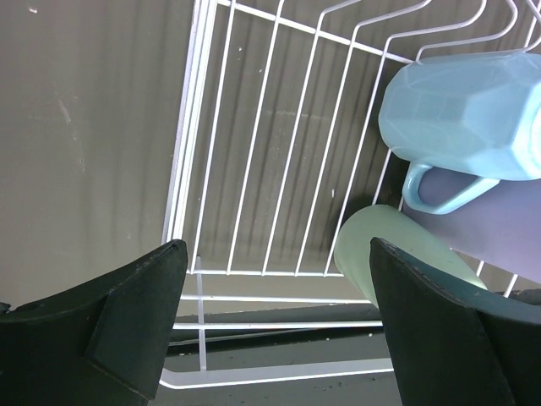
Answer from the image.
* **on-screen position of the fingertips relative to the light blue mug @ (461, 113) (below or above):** below
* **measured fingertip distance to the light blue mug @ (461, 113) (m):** 0.14
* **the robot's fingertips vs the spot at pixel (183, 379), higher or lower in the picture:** higher
